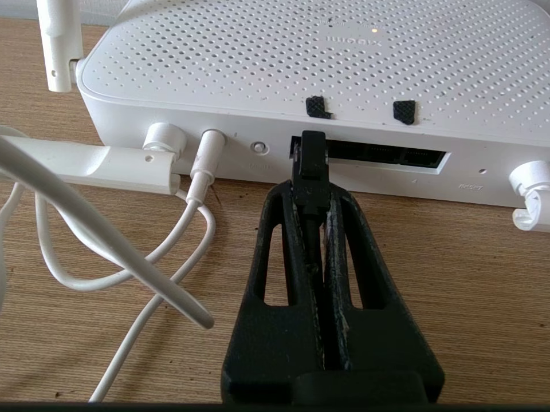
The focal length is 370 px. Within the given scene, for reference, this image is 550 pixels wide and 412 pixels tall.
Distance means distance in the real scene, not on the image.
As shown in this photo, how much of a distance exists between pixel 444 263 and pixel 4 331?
13.8 centimetres

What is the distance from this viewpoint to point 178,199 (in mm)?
140

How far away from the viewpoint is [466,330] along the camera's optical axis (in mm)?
114

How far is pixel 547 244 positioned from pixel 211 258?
4.73 inches

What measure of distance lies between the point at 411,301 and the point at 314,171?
0.052m

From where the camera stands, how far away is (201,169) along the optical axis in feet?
0.379

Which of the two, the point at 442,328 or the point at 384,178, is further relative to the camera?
the point at 384,178

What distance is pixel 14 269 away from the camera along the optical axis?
11.8 centimetres

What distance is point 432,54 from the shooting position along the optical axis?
14.0 cm

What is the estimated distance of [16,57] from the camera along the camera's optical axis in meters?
0.185

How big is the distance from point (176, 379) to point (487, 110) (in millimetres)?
127

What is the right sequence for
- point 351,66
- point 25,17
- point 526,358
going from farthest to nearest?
point 25,17 → point 351,66 → point 526,358

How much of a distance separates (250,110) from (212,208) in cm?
3.9

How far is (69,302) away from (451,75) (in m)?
0.147

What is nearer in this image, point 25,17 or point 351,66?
point 351,66

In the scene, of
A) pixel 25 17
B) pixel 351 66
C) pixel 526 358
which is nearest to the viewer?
pixel 526 358

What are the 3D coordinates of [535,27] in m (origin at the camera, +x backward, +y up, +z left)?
(-0.157, 0.075, -0.109)

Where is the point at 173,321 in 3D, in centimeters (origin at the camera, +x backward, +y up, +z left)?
(-11.2, -3.5, 3.1)

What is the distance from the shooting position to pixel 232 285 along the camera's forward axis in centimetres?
12.0

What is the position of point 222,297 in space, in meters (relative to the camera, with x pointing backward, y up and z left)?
(-0.117, -0.029, 0.017)

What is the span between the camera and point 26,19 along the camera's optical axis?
0.667ft

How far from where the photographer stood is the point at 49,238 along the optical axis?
0.120 metres
